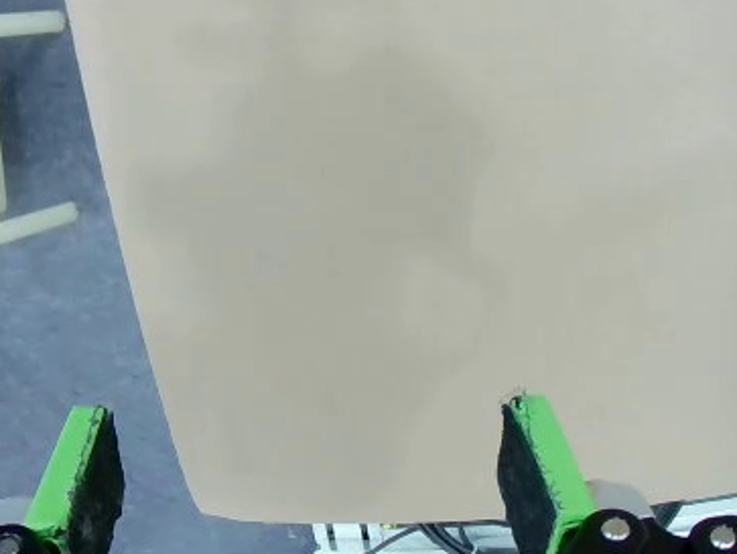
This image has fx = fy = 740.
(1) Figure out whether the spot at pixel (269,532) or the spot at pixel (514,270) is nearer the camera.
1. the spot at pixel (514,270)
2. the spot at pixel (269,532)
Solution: 1
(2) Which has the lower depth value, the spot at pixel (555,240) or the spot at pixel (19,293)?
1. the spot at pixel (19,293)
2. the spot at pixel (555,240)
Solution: 2
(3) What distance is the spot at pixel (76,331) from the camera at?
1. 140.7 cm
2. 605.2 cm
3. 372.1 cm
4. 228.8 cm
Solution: 1
